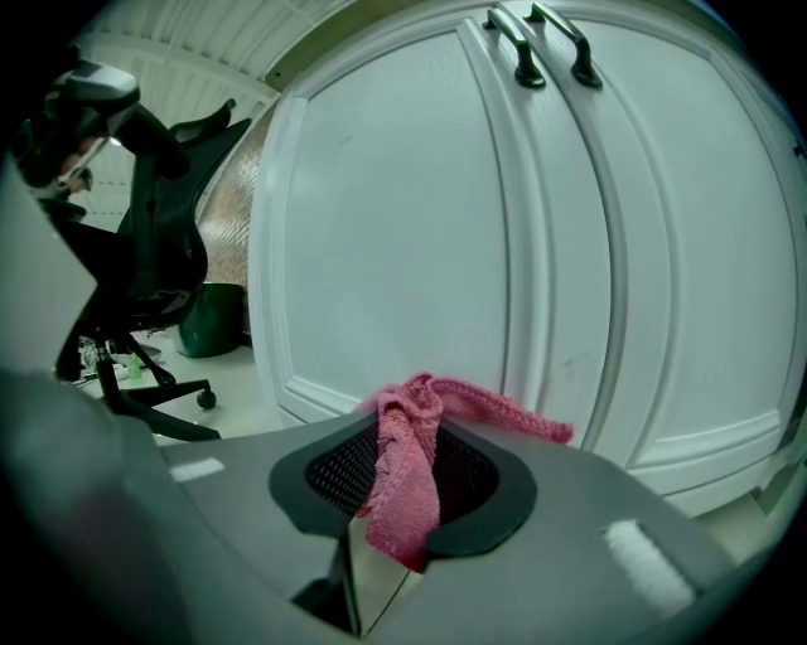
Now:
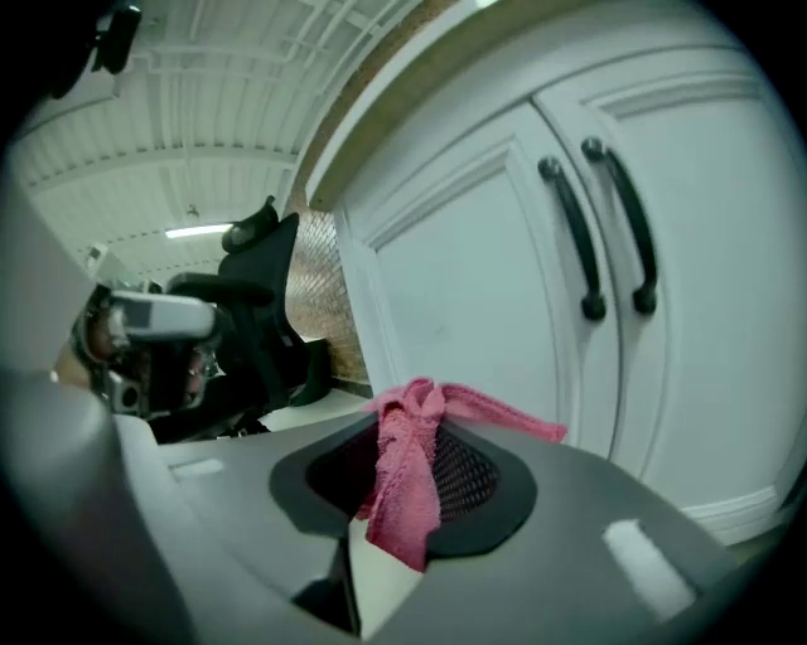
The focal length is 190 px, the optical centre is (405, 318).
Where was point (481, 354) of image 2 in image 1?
[382, 152]
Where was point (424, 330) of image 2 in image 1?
[322, 153]
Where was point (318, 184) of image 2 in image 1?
[283, 55]
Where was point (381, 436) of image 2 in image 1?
on the gripper
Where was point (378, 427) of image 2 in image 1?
on the gripper
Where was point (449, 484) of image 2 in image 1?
on the gripper
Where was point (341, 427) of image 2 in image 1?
on the gripper
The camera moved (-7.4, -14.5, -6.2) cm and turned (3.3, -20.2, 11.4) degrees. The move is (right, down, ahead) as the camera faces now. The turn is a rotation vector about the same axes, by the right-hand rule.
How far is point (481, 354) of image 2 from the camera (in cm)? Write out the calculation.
Same point in image 1: (382, 152)
Lens distortion: too large to triangulate
Depth by eye ≈ 18.0 cm
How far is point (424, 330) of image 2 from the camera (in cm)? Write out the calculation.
Same point in image 1: (322, 153)
Lens distortion: too large to triangulate
Depth by eye ≈ 22.8 cm
